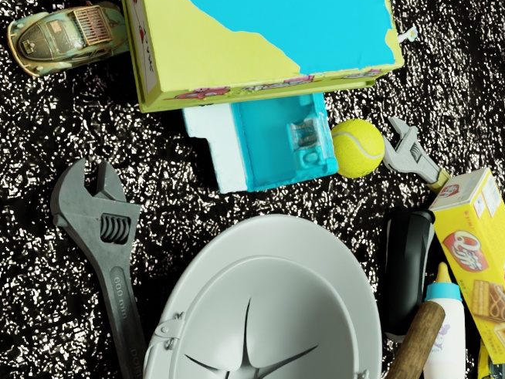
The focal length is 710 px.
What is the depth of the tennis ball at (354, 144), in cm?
78.6
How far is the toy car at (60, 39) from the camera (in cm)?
56.3
